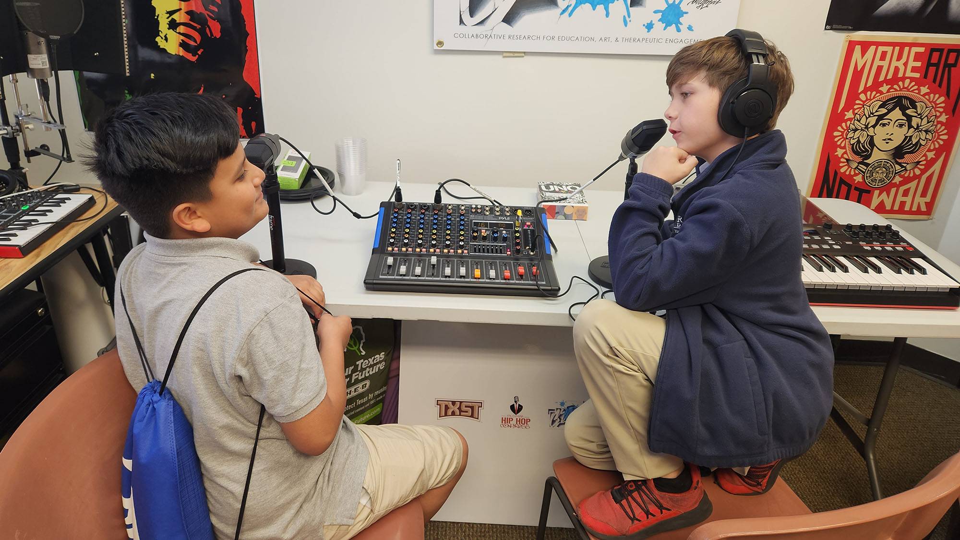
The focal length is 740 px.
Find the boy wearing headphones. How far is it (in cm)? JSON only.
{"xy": [710, 303], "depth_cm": 129.8}
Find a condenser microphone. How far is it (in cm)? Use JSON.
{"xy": [270, 186], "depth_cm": 143.4}
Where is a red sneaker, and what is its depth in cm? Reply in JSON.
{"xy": [643, 509], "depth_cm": 134.4}
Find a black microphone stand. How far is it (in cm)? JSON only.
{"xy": [604, 260], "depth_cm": 162.0}
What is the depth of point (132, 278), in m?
1.157
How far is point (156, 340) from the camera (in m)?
1.105
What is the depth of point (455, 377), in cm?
171.0
